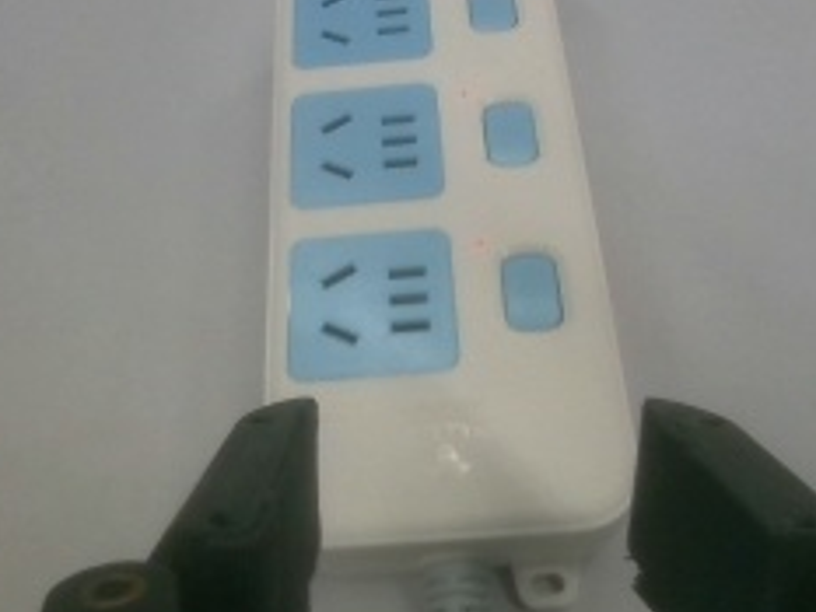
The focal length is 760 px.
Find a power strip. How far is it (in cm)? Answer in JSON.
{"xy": [439, 319], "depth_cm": 15.6}
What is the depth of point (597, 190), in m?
0.201
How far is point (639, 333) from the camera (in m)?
0.184
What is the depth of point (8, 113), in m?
0.222
